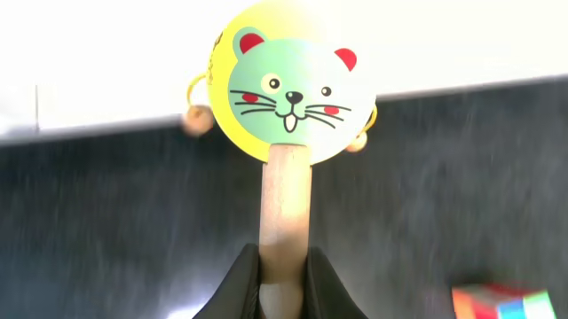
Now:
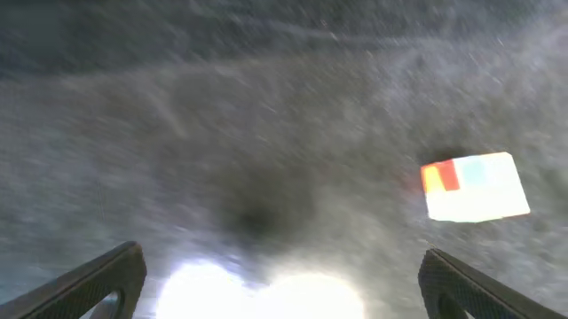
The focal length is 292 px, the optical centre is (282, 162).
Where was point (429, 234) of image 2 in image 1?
out of view
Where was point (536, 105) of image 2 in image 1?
[557, 211]
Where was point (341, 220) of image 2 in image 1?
out of view
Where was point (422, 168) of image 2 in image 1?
[453, 292]
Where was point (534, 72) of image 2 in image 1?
[553, 174]
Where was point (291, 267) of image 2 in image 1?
out of view
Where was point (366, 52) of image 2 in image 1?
[389, 164]
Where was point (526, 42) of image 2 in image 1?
[544, 142]
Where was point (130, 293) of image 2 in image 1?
on the gripper
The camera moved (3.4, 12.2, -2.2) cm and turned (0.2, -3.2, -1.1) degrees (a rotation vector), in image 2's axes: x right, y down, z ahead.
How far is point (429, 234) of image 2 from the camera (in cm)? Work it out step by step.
Same point in image 1: out of view, so can't triangulate
Depth: about 27.4 cm
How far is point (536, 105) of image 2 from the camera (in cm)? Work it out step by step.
Same point in image 1: (557, 211)
Lens distortion: small
With the camera's turn undone = (557, 211) rotated by (-0.2, 3.2, 1.1) degrees = (589, 221)
Disparity in y = 221 - 105 = 116 px
Pixels from centre = 221 - 162 = 59 px
Depth = (focal length * move down - pixels from centre * move ahead) / disparity = (292 * 12.2 - 59 * (-2.2)) / 116 = (3562.4 - (-129.8)) / 116 = 3692.2 / 116 = 31.8 cm
